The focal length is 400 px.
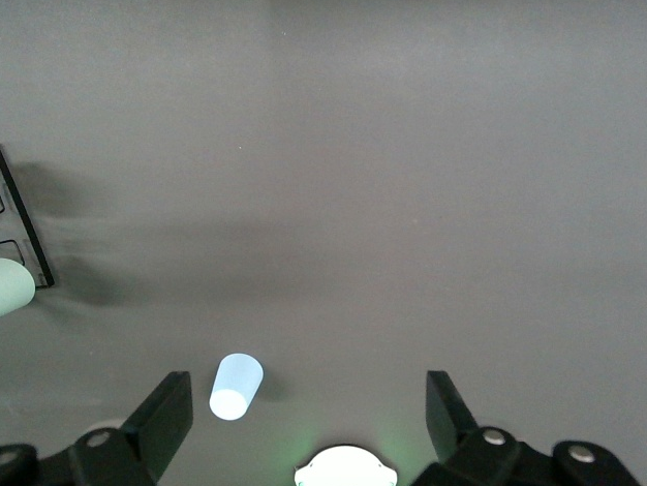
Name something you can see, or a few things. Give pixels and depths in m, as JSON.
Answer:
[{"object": "mint cup", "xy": [9, 289], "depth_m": 0.522}, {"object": "blue cup", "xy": [238, 386], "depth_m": 0.609}]

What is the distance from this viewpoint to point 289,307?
0.641m

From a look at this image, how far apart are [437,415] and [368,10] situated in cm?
50.5

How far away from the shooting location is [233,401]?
599 millimetres

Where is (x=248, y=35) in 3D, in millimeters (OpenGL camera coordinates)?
(-96, 266, -512)

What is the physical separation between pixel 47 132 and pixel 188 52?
23.8 centimetres

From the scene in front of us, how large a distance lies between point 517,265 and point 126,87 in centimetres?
61.4

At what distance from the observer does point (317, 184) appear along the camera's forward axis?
0.573 m

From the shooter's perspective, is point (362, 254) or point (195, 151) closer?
point (195, 151)

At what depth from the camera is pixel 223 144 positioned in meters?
0.559

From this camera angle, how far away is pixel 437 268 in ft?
1.997

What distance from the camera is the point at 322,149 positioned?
55.6 centimetres

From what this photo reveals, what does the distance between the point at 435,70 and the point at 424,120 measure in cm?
6.3

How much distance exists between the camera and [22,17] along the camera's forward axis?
1.692 feet

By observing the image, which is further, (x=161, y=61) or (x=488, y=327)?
(x=488, y=327)

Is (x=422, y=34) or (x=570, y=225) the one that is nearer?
(x=422, y=34)

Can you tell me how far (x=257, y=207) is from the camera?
1.928 feet

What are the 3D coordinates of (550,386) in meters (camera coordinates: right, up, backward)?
(0.388, -0.245, -0.674)
